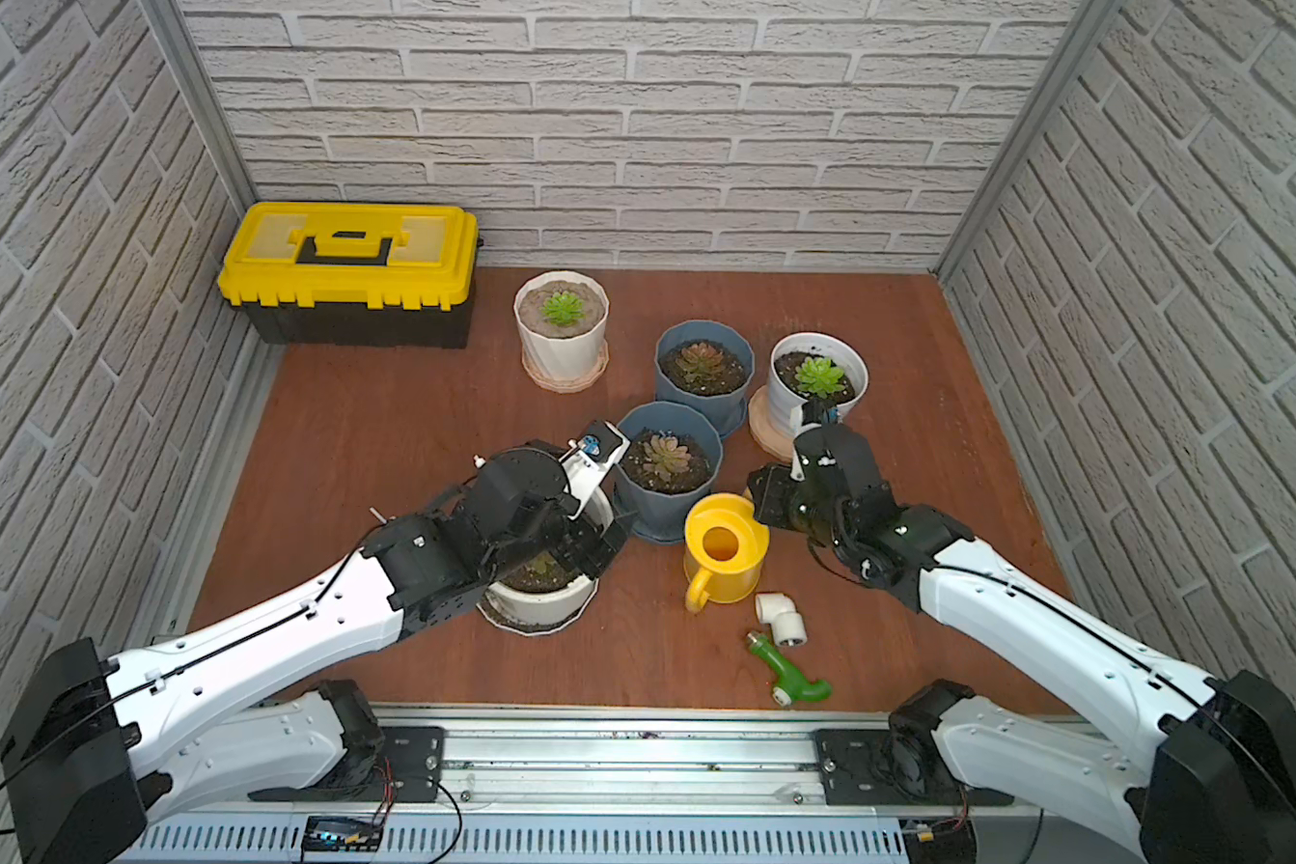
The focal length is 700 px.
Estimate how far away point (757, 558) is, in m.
0.78
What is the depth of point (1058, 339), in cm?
97.7
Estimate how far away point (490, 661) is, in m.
0.83
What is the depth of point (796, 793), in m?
0.74
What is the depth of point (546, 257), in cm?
125.8
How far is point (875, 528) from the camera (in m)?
0.64
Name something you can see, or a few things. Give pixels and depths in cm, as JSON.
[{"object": "large white pot succulent", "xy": [537, 597], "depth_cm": 73.4}, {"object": "yellow watering can", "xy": [722, 557], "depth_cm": 78.8}, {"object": "white pipe elbow fitting", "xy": [787, 624], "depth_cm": 82.6}, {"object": "green pipe fitting", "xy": [791, 683], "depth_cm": 80.1}, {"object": "yellow black toolbox", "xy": [402, 276], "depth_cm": 102.4}, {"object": "aluminium rail frame", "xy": [702, 790], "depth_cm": 75.7}]
